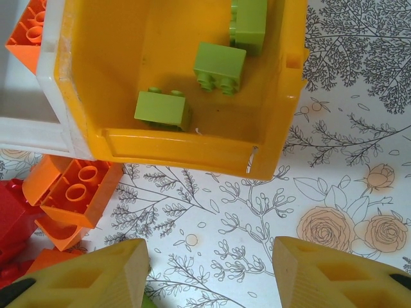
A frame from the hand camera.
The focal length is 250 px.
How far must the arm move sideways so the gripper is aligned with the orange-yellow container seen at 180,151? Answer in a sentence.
The off-center distance of the orange-yellow container seen at 180,151 from the gripper centerline is 17 millimetres to the left.

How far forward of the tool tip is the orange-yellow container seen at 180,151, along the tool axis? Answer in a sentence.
In the gripper's forward direction, the gap from the tips to the orange-yellow container seen at 180,151 measures 72 millimetres.

